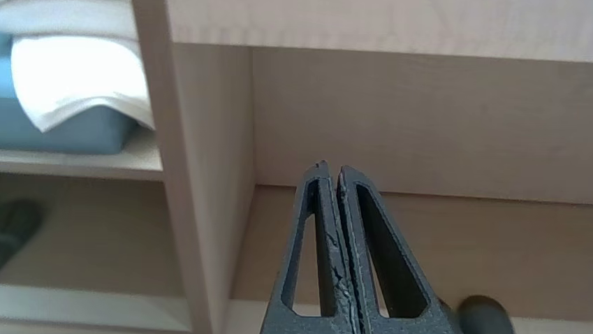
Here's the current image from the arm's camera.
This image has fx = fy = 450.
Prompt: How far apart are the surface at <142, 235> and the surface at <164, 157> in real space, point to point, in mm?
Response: 458 mm

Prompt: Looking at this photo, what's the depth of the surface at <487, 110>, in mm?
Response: 1066 mm

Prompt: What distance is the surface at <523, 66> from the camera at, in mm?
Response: 1003 mm

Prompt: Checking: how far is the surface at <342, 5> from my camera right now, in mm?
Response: 457 mm

